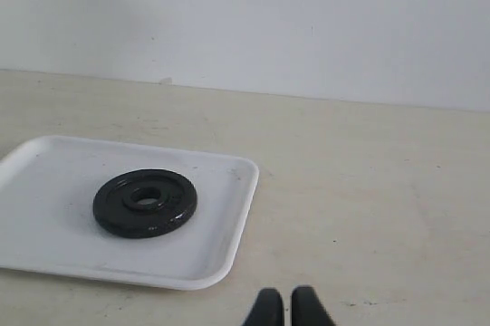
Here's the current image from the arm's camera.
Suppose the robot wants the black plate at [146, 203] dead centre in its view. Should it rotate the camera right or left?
Left

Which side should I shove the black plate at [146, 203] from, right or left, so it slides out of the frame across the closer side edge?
Right

